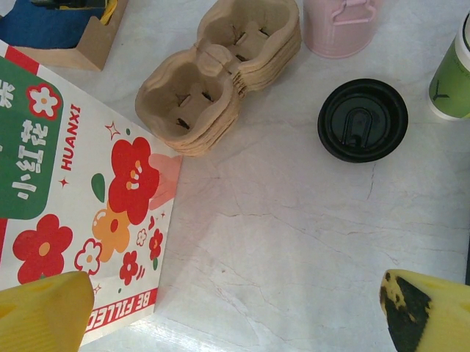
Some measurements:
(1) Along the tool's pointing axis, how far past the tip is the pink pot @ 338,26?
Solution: 11.7 inches
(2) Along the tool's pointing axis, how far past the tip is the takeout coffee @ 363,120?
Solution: 9.9 inches
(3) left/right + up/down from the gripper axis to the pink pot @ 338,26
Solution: Right 4.6 inches, up 3.3 inches
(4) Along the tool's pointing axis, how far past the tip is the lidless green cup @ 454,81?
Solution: 8.6 inches
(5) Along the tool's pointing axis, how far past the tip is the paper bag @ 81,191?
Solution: 5.0 inches
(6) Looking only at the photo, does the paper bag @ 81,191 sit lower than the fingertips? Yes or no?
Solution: No
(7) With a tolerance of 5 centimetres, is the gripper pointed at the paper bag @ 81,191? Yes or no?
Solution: No
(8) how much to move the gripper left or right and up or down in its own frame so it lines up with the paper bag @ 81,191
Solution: Left 4.7 inches, down 1.4 inches
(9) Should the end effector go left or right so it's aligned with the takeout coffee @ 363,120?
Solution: Right
